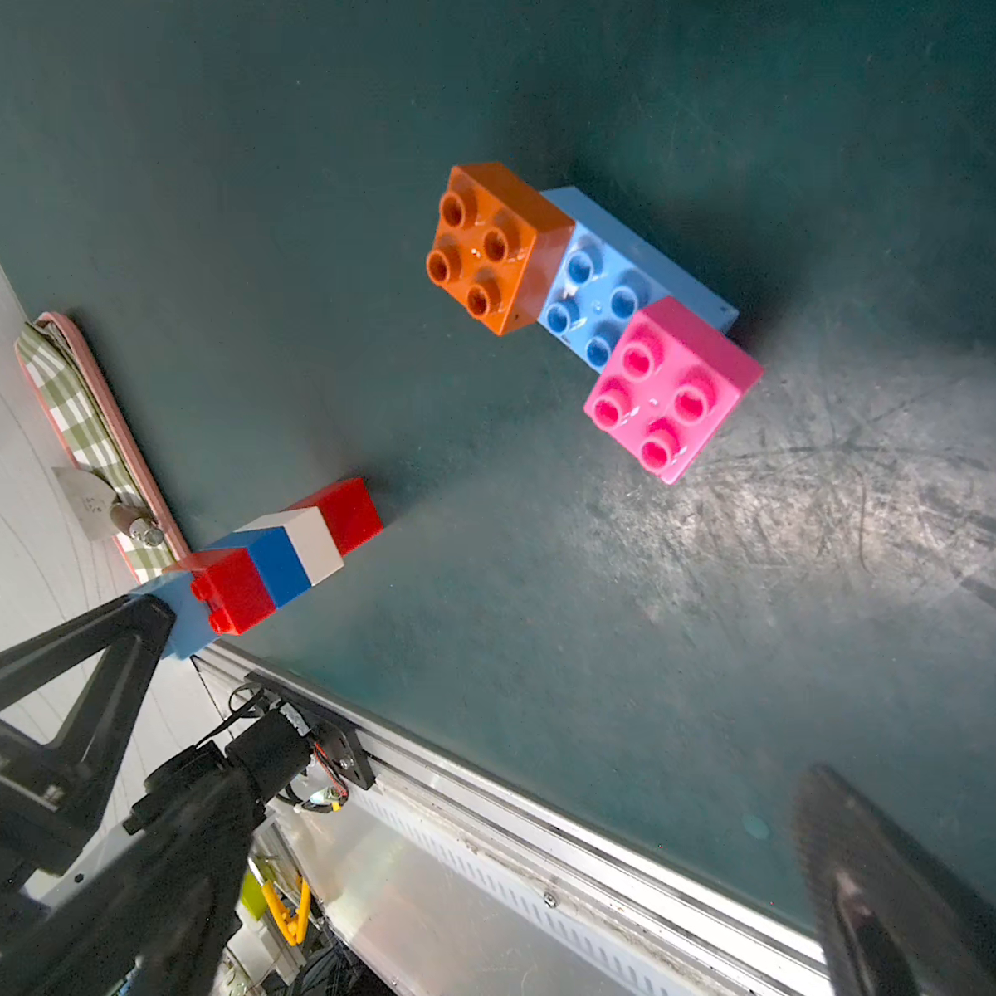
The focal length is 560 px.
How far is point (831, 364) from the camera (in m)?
0.151
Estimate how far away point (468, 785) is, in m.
0.385
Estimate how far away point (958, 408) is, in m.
0.137
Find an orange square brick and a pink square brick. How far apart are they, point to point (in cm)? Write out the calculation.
Orange square brick: pixel (496, 246), depth ~ 15.5 cm
Pink square brick: pixel (673, 388), depth ~ 13.9 cm
Offset across the image ~ 5.9 cm
Depth offset = 15.5 - 13.9 = 1.6 cm
Distance = sqrt(offset across the image**2 + depth offset**2) = sqrt(5.9**2 + 1.6**2) = 6.1 cm
